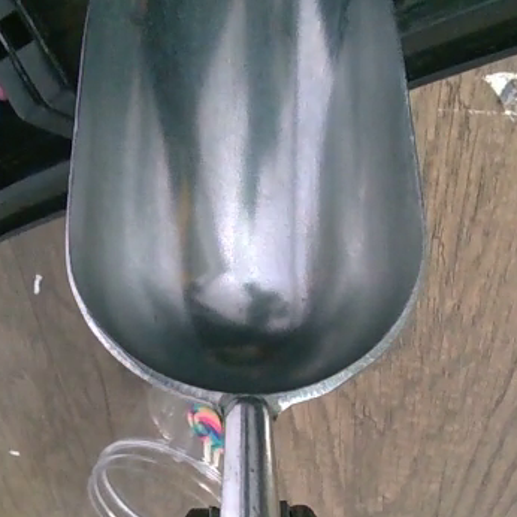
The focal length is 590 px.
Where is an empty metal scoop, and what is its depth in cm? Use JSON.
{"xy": [242, 171], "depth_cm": 10.2}
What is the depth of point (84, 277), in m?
0.092
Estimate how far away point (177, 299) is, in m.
0.098
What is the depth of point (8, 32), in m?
0.133
